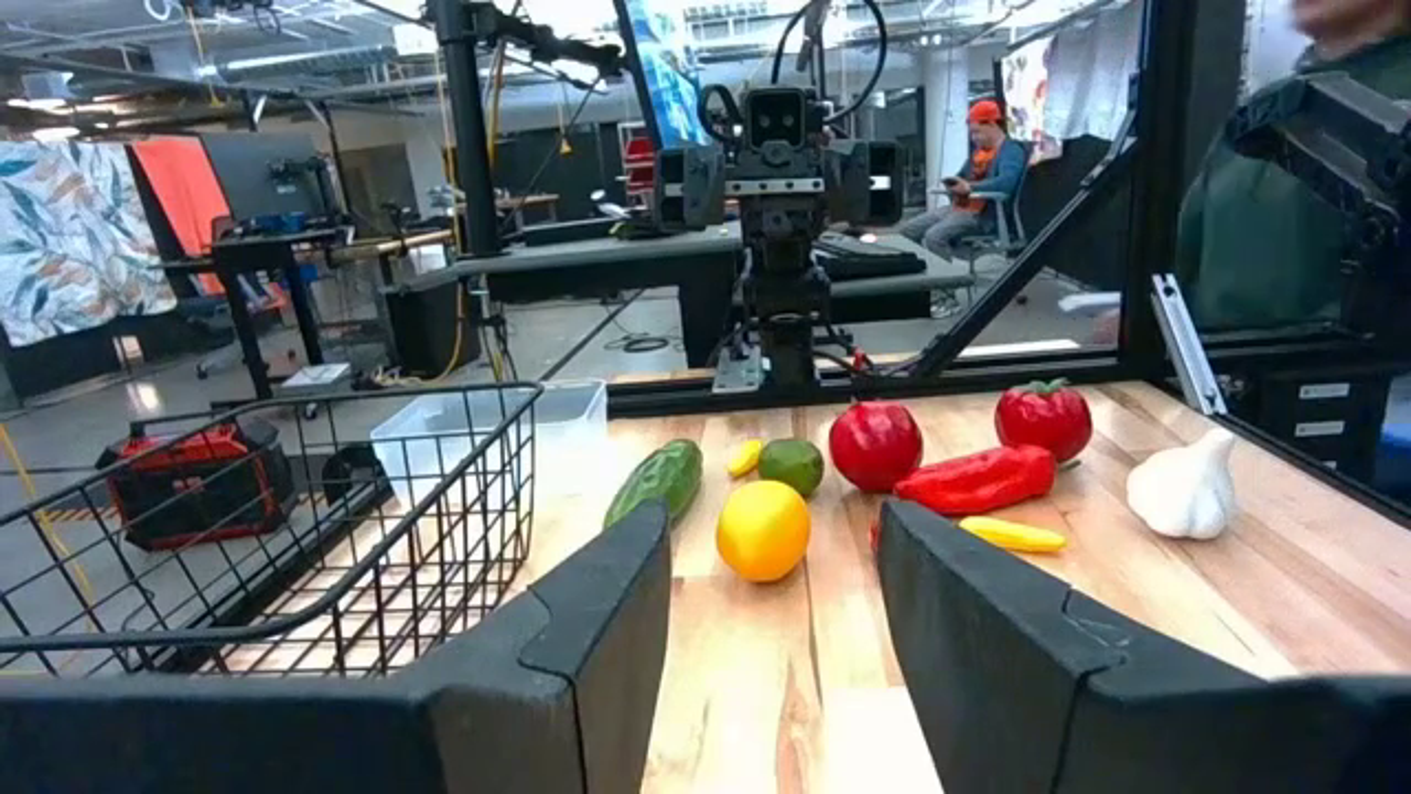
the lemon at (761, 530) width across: 5.5 cm
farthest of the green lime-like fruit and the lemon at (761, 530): the green lime-like fruit
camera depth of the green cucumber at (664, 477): 53.6 cm
